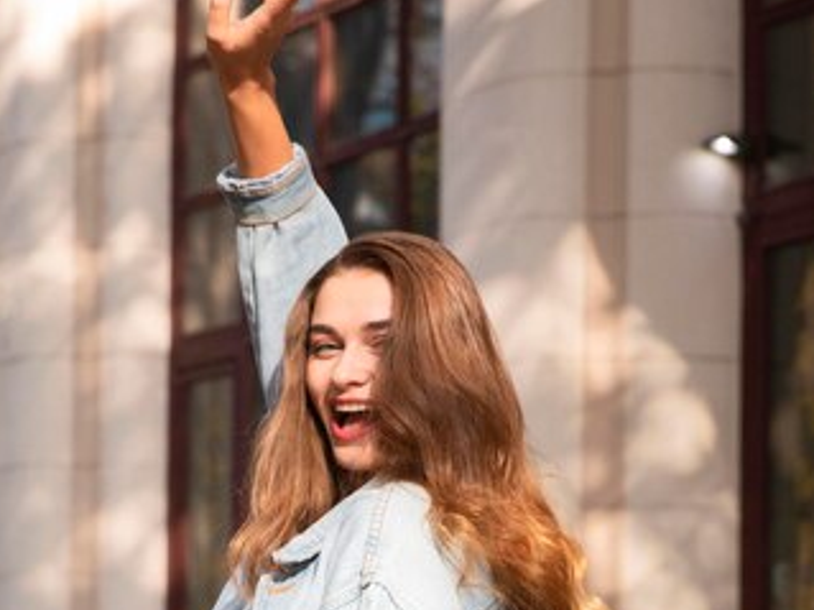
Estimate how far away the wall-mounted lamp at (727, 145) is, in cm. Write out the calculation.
Endpoints: (701, 148), (753, 148)
True size ≈ 13.7 cm
Apparent size = 753 - 701 = 52 px
Focal length ≈ 2560 px
Distance from the camera = focal length * true size / apparent size = 2560 * 13.7 / 52 = 674.5 cm
